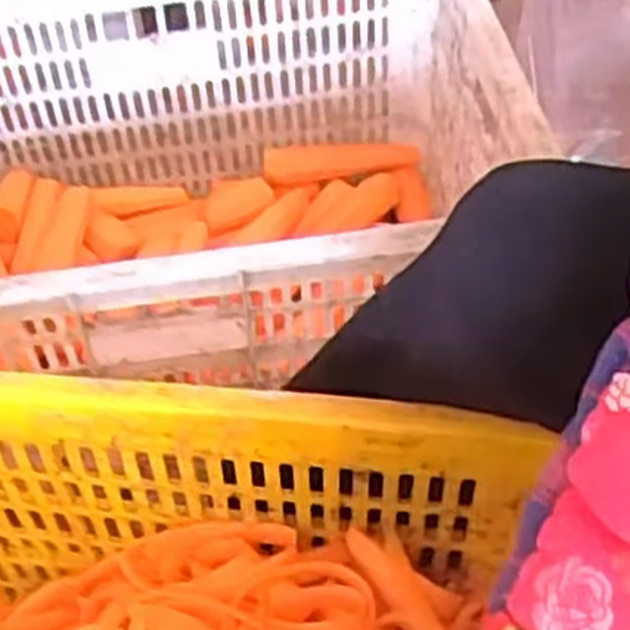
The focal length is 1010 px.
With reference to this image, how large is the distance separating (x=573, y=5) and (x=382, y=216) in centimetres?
30.9

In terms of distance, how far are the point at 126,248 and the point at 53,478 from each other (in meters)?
0.37

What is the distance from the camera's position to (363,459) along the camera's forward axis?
540 millimetres

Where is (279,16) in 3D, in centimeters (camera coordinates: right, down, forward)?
(-3.1, -26.1, 87.8)

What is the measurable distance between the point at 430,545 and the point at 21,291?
0.946ft

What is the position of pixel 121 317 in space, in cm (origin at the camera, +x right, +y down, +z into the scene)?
(-12.7, 0.2, 65.4)

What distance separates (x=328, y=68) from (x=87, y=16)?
0.729ft

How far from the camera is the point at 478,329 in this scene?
17.44 inches

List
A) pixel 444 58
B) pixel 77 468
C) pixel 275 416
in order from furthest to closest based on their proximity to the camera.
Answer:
pixel 444 58 → pixel 77 468 → pixel 275 416

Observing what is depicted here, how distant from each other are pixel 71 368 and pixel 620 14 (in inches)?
26.41

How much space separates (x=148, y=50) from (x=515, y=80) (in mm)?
337

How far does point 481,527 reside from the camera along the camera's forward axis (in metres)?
0.59

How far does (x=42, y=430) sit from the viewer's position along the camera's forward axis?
552mm

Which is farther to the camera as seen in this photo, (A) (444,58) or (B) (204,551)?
(A) (444,58)

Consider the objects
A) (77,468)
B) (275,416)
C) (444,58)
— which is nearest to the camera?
(275,416)

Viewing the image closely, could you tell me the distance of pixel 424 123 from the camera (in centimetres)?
98.7

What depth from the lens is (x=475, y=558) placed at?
0.61m

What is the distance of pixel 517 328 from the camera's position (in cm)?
44.0

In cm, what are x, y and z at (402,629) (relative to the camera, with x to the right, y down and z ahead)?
(4.7, 17.3, 56.8)

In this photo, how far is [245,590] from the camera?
56.4 centimetres

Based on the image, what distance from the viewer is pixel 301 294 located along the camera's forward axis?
0.65 meters

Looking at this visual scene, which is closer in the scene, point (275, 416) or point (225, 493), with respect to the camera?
point (275, 416)

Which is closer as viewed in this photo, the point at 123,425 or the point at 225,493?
the point at 123,425
